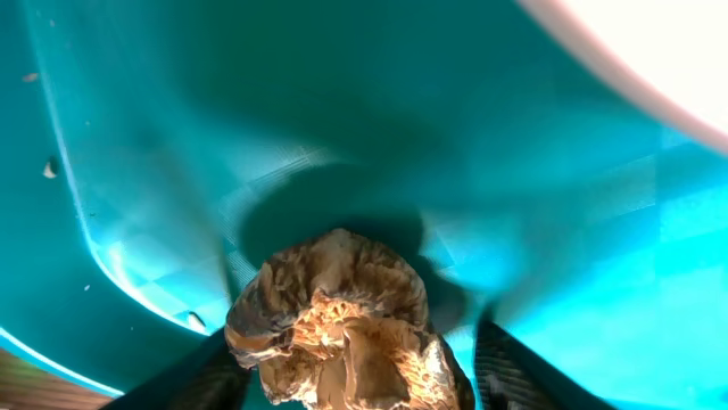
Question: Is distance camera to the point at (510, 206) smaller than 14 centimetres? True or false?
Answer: true

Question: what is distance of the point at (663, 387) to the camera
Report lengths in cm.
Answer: 11.8 centimetres

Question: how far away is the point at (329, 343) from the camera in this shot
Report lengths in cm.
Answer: 7.7 centimetres

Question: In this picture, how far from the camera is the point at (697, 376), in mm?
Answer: 112 millimetres

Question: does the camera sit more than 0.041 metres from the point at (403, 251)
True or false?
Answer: true

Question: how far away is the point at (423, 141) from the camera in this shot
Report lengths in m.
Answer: 0.060 metres

